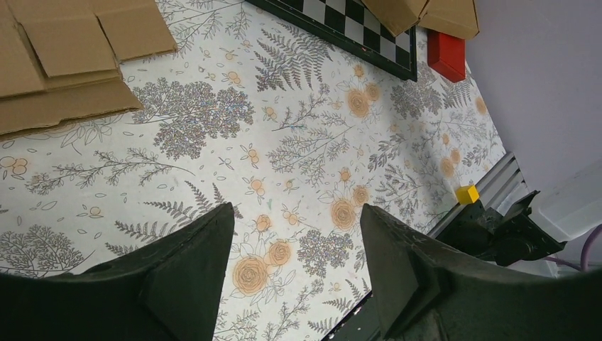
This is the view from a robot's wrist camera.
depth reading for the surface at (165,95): 315 mm
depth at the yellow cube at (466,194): 533 mm
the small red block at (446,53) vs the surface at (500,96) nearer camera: the small red block at (446,53)
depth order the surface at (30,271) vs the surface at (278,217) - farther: the surface at (278,217)
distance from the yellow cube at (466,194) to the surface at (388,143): 181 mm
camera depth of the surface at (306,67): 422 mm
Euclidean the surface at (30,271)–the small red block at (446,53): 670 mm
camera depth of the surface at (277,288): 339 mm
